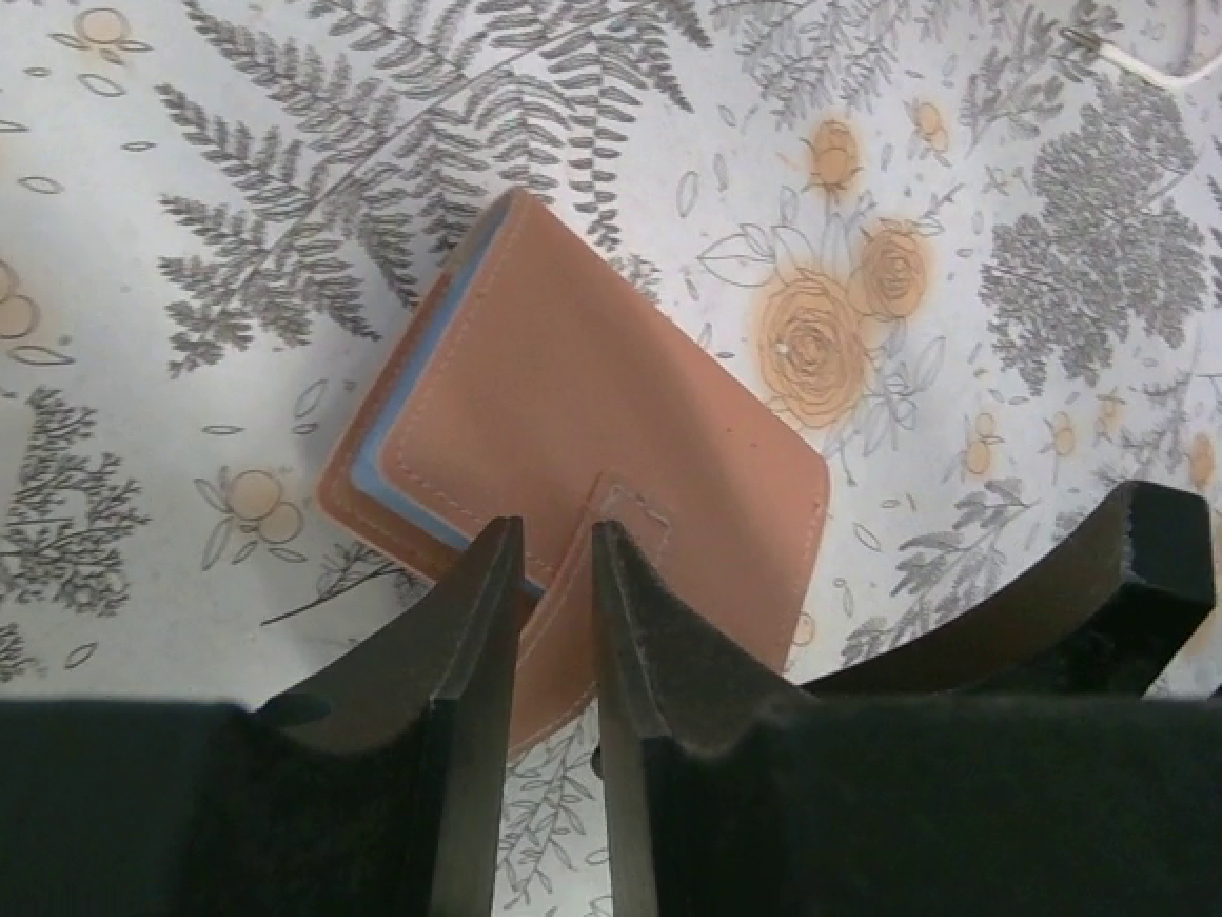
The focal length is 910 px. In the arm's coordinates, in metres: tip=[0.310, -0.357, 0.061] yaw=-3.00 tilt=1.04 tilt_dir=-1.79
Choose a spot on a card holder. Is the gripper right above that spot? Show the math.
Card holder: at (557, 416)
Where the gripper would land: (432, 521)
Gap right in the picture ~ 0.013 m
Gap up in the picture ~ 0.021 m
Picture right, in the arm's axes = (cos(yaw), sin(yaw)) = (cos(-3.00), sin(-3.00)) = (-0.990, -0.141)
Picture up, in the arm's axes = (-sin(yaw), cos(yaw)) = (0.141, -0.990)
Move = gap right * picture right + gap up * picture up = 0.013 * (-0.990, -0.141) + 0.021 * (0.141, -0.990) = (-0.010, -0.023) m
Target = tip + move = (0.310, -0.357) + (-0.010, -0.023) = (0.300, -0.380) m
Distance to move = sqrt((-0.010)**2 + (-0.023)**2) = 0.025 m
Lined up (within 0.02 m)? 0.025 >= 0.02, so no
